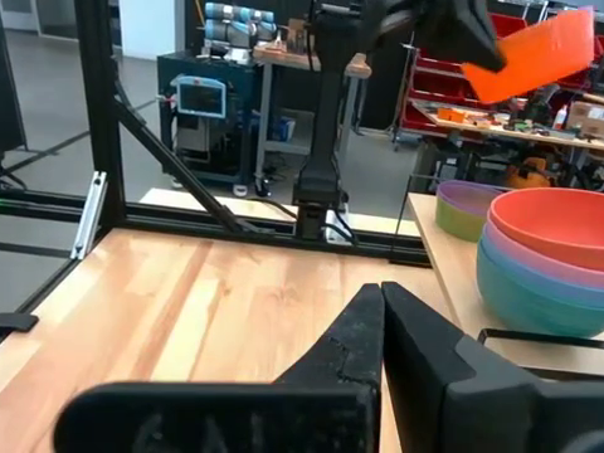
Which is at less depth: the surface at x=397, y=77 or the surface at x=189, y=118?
The surface at x=189, y=118.
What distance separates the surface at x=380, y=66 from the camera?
439 centimetres.
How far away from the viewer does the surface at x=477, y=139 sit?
306 centimetres.
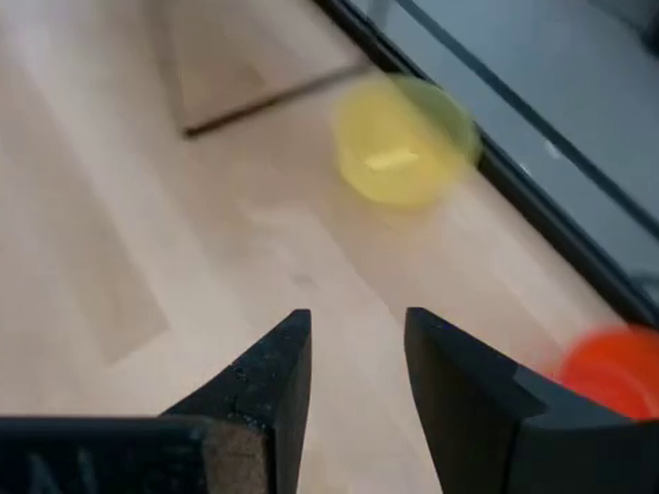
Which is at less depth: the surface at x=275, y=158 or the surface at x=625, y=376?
The surface at x=625, y=376.
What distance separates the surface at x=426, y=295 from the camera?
36 centimetres.
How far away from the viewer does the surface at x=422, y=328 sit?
9 centimetres.
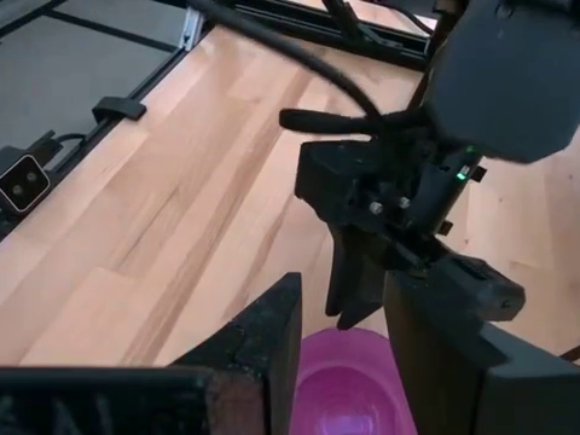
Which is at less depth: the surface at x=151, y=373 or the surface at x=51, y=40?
The surface at x=151, y=373.
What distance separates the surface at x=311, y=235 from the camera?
40 centimetres.
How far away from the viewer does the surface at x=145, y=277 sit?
36 centimetres.
